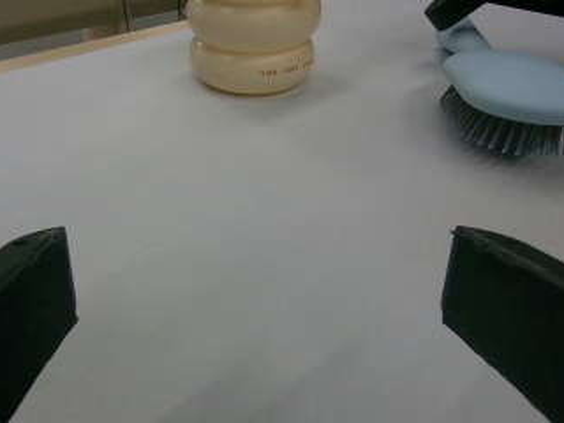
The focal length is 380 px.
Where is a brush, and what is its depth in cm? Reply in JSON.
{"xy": [517, 101], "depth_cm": 21.7}
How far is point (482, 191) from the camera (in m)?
0.22
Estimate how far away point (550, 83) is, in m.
0.22
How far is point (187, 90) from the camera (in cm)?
31.4
